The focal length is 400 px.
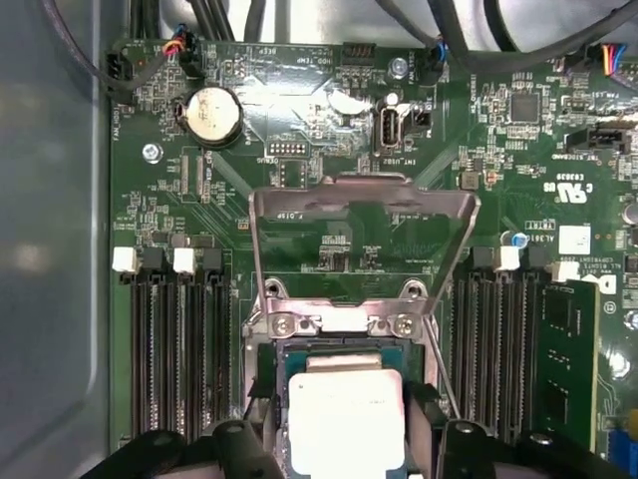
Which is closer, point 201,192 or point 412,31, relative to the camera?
point 412,31

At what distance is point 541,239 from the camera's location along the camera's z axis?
6.32 inches

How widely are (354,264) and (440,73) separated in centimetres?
8.0

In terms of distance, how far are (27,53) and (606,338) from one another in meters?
0.228

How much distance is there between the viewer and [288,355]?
0.151 meters

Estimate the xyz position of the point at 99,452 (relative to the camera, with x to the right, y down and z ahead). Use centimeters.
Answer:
(-8.4, 8.0, 15.0)

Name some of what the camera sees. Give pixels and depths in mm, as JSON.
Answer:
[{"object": "coin battery", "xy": [212, 112], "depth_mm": 148}, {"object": "cpu", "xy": [346, 424], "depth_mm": 135}, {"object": "green module", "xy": [569, 359], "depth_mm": 138}]

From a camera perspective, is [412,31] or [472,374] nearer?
[412,31]

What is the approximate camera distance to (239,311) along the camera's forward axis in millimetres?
155

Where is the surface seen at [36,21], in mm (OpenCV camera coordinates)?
(-81, -65, 113)

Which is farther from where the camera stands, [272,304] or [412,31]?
[272,304]

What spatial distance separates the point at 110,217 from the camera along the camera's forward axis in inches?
6.03

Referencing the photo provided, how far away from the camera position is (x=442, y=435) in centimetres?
10.3

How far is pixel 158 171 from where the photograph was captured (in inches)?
6.01

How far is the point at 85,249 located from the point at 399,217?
118 mm

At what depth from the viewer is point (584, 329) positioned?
13.1 centimetres

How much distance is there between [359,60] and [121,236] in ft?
0.379

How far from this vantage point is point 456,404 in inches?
6.14
